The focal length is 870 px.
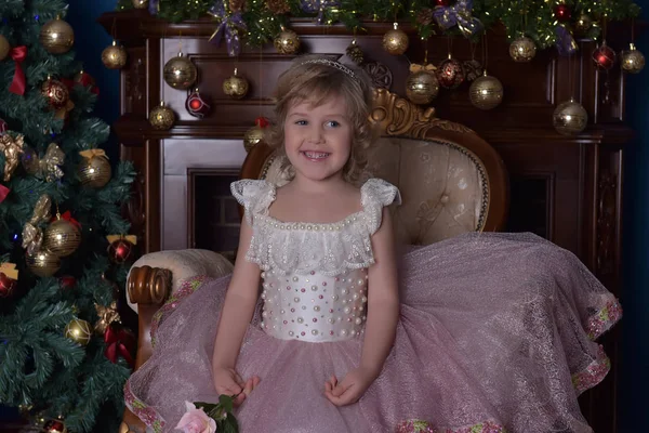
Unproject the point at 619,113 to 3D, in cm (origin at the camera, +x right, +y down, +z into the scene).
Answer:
(115, -40, 337)

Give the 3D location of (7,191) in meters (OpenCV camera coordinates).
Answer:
(-1.06, -0.09, 2.90)

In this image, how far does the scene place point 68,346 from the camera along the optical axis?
2.98 metres

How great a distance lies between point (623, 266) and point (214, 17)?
2073mm

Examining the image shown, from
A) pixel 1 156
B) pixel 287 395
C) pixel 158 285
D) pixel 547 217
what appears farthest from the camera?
pixel 547 217

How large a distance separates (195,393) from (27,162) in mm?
1392

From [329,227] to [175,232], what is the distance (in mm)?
1442

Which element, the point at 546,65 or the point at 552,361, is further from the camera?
the point at 546,65

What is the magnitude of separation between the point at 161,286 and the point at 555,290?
1063 mm

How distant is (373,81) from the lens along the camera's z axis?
10.7 feet

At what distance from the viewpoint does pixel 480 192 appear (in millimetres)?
2934

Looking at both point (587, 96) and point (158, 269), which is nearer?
point (158, 269)

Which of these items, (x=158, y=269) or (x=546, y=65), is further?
(x=546, y=65)

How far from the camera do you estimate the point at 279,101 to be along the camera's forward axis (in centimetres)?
224

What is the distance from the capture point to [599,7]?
10.2ft

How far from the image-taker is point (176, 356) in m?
2.13

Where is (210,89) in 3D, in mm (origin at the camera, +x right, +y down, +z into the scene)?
(-442, -493, 3357)

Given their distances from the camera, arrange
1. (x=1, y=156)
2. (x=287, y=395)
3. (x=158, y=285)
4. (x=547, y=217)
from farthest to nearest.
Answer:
(x=547, y=217) → (x=1, y=156) → (x=158, y=285) → (x=287, y=395)

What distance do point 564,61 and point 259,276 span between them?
170 centimetres

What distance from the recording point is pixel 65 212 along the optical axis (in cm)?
314

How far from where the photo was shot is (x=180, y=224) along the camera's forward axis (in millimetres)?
3480

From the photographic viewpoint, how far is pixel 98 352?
3.21m

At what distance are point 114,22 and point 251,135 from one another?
73 centimetres
